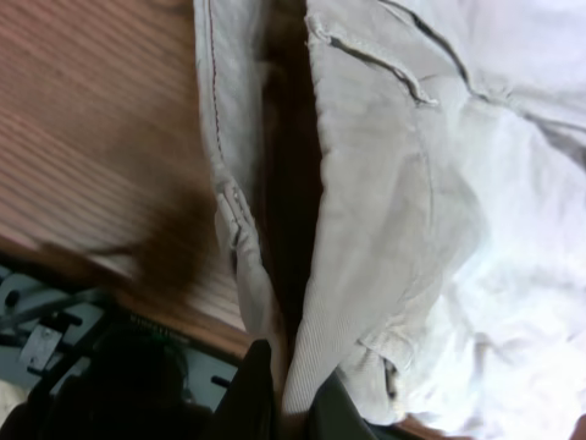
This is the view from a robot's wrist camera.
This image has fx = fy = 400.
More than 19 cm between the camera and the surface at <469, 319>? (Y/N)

Y

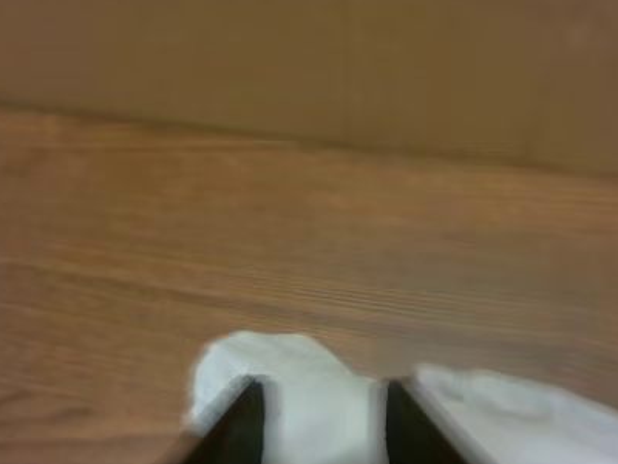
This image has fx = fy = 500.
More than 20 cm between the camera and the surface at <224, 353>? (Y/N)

Y

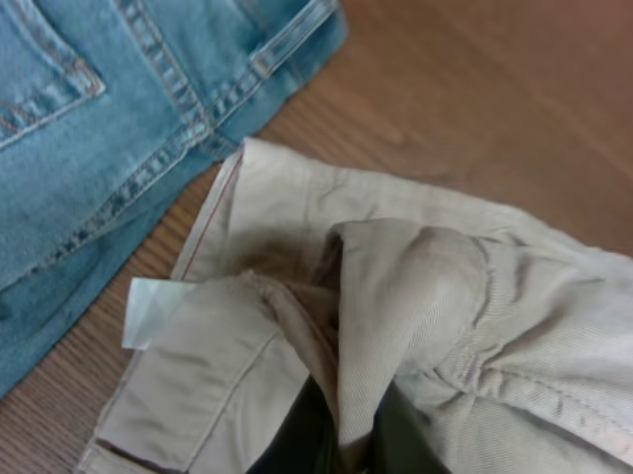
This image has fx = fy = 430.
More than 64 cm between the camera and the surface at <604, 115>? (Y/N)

N

